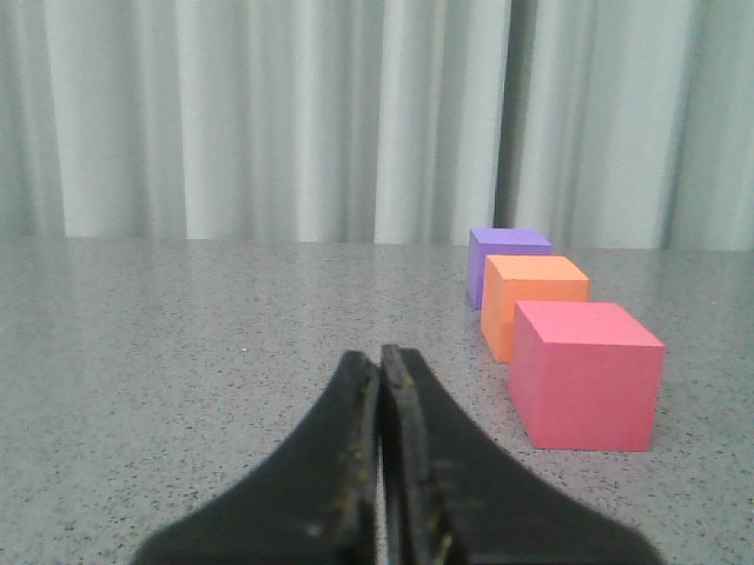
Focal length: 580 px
Tell me if the red-pink cube at (587, 364) would slide into a 100 mm opening without touching the sides. Return a boolean. true
Which one is closer up, the purple cube at (485, 240) or the red-pink cube at (587, 364)? The nearer one is the red-pink cube.
Please tell me the depth of the orange cube at (514, 277) as seen from the camera. In mm, please. 388 mm, roughly.
